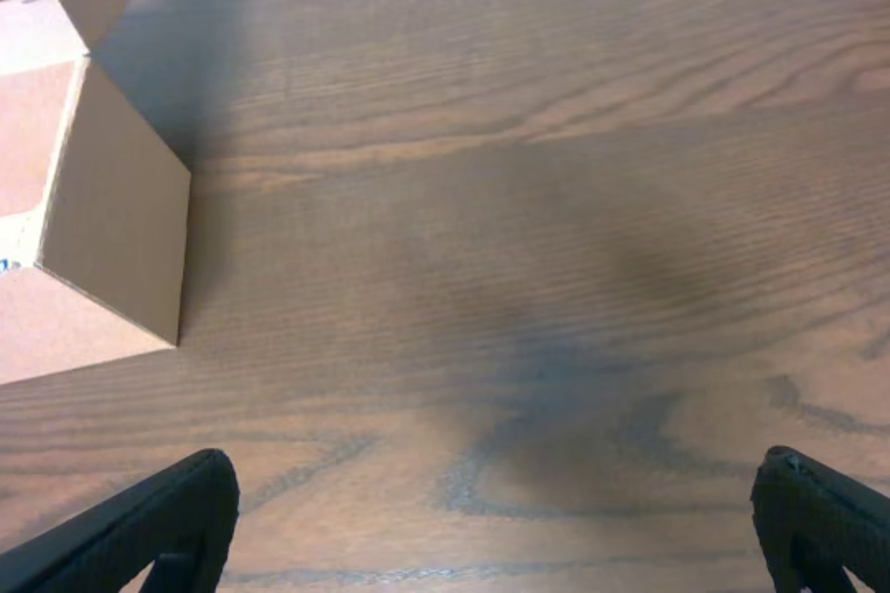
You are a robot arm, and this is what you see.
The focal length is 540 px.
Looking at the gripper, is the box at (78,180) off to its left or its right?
left

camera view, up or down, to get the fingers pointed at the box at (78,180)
up

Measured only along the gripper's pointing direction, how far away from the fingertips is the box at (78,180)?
about 18 cm

